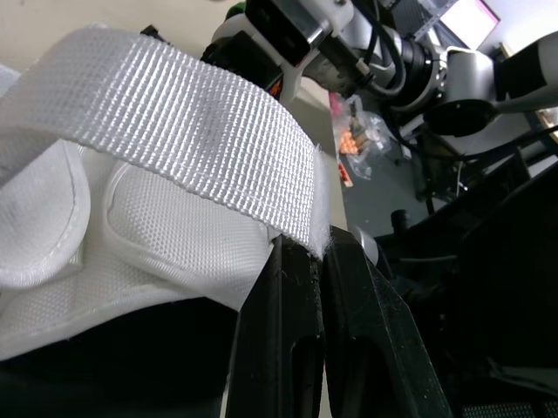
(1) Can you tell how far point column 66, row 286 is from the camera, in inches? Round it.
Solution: 4 inches
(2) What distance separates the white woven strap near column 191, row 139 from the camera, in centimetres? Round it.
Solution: 6 centimetres
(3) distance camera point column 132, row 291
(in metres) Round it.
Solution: 0.10 metres
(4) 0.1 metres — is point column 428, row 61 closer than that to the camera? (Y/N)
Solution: N
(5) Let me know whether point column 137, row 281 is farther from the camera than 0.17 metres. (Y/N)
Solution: N
